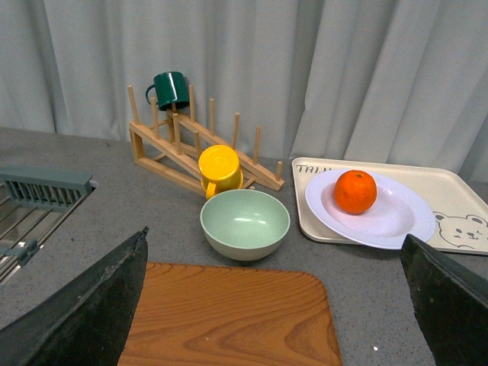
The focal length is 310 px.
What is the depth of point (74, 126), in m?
0.790
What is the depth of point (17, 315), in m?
0.372
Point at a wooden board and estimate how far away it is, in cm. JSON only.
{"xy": [200, 316], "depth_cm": 37.3}
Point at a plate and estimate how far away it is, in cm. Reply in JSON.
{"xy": [399, 213], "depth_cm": 58.1}
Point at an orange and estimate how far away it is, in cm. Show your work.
Location: (354, 188)
Opposite edges: (339, 207), (371, 175)
Size in the image = √((371 − 339)² + (207 − 175)²) = 45 px
Actual size ≈ 7.8 cm
Distance = focal length × actual size ÷ size in the image = 310 × 7.8 ÷ 45 = 53.7 cm
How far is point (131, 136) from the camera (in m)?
0.655
